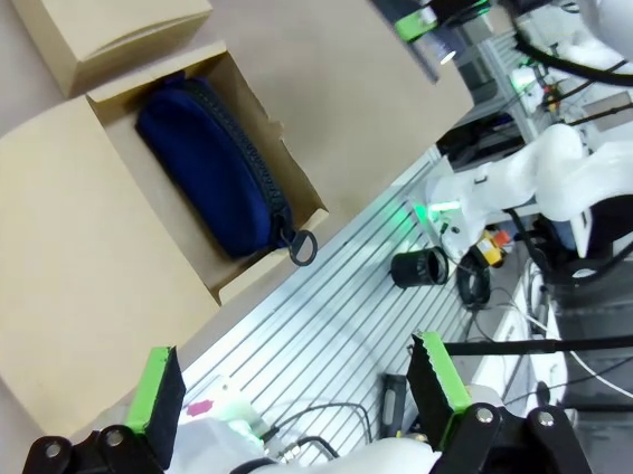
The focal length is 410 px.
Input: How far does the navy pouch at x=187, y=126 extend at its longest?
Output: 21.9 cm.
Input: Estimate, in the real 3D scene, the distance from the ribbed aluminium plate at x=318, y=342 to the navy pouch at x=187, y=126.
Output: 46.7 cm.
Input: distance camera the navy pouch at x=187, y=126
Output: 42.0 cm.
